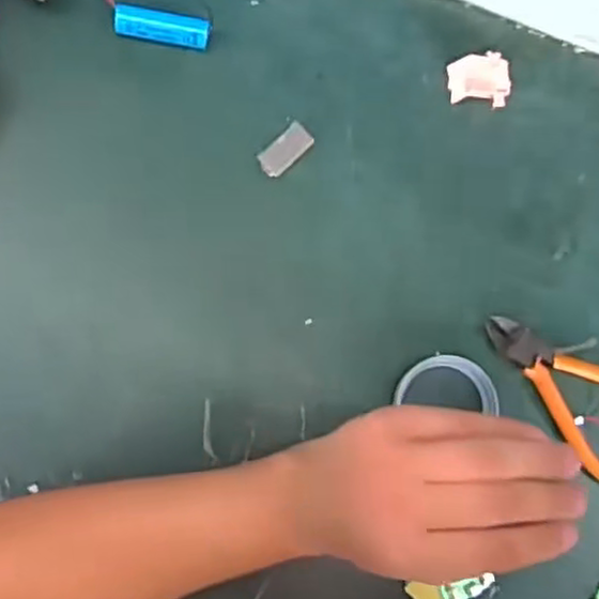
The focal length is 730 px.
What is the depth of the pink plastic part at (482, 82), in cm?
41.1
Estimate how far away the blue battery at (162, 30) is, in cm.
38.6
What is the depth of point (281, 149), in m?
0.397
